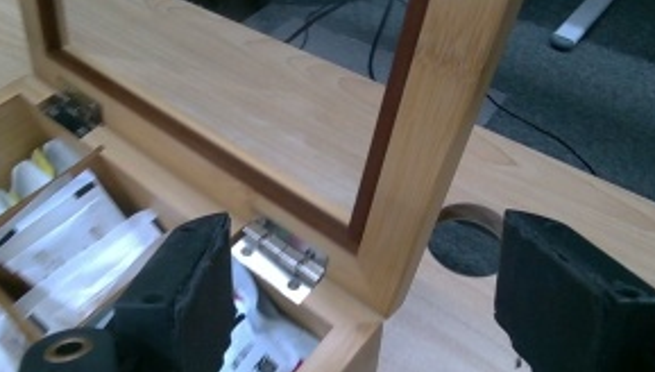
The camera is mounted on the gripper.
How far is the surface at column 653, row 316 from where the picture was taken?
approximately 67 mm
Is it the case that the surface at column 193, row 255 is closer to the camera than the surface at column 236, row 55?
yes
Find the depth of the surface at column 298, row 103.
approximately 354 mm
Would you say the surface at column 470, row 91 sits under 200 mm away from the camera?
yes
Is the camera more than 2000 mm away from the surface at column 570, row 107?
no
From the camera, how far is the surface at column 252, row 200?
approximately 189 mm
If you measured straight from the surface at column 653, row 316 to the surface at column 193, row 255 with a ruler, what would you get?
approximately 69 mm
How far is the surface at column 236, row 55 to the surface at column 252, row 200?
approximately 234 mm
